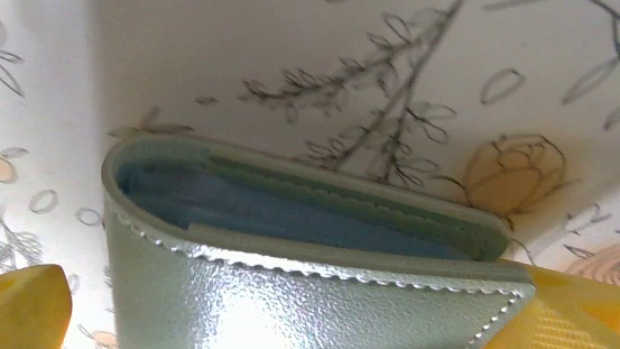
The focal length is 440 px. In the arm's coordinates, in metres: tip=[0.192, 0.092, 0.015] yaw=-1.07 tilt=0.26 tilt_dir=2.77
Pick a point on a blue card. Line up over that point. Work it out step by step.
Blue card: at (273, 210)
Where the gripper would land: (270, 284)
Offset right in the picture ≈ 0.000 m
Offset up in the picture ≈ 0.021 m
Picture right, in the arm's axes = (cos(yaw), sin(yaw)) = (cos(-1.07), sin(-1.07)) = (0.480, -0.877)
Picture up, in the arm's axes = (-sin(yaw), cos(yaw)) = (0.877, 0.480)
Move = offset right × picture right + offset up × picture up = 0.000 × (0.480, -0.877) + 0.021 × (0.877, 0.480) = (0.018, 0.010) m
Target = tip + move = (0.192, 0.092) + (0.018, 0.010) = (0.210, 0.102) m
Length of the move = √(0.018² + 0.010²) = 0.021 m
Lined up already (within 0.02 m)? 0.021 ≥ 0.02, so no
